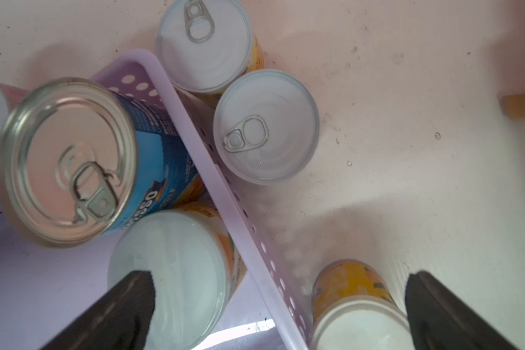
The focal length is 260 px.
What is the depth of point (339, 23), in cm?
24.7
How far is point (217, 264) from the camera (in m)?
0.156
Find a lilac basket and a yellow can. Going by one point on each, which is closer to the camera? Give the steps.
Lilac basket: pixel (7, 290), depth ≈ 26.0 cm
Yellow can: pixel (209, 50), depth ≈ 19.5 cm
Depths: 19.5 < 26.0
Answer: yellow can
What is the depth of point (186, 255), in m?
0.155
